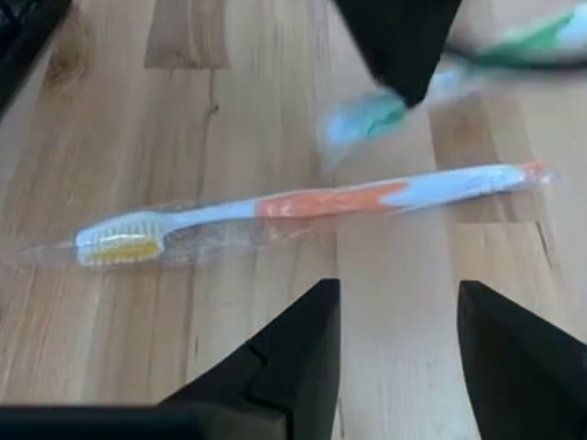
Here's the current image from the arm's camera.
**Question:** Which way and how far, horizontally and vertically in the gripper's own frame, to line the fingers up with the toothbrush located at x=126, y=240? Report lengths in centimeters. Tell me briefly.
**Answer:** You'd move 9.4 centimeters to the left and 2.3 centimeters down.

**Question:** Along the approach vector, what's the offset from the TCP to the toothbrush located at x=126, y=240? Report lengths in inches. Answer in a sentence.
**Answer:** The axial distance from the jaws to the toothbrush located at x=126, y=240 is 3.3 inches.

